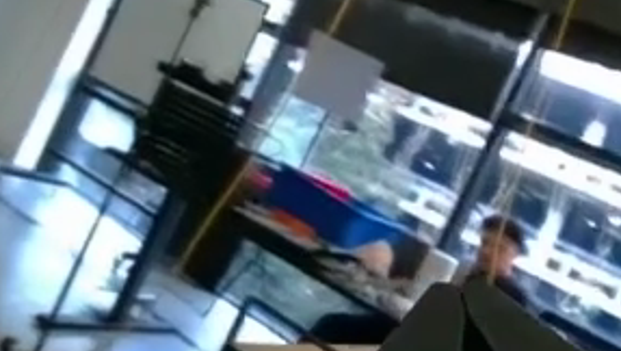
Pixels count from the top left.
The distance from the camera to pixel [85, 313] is 3.21 m.
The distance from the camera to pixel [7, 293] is 3.08 m.
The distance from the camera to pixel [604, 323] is 3.29 m.
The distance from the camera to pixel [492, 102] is 3.67 m.
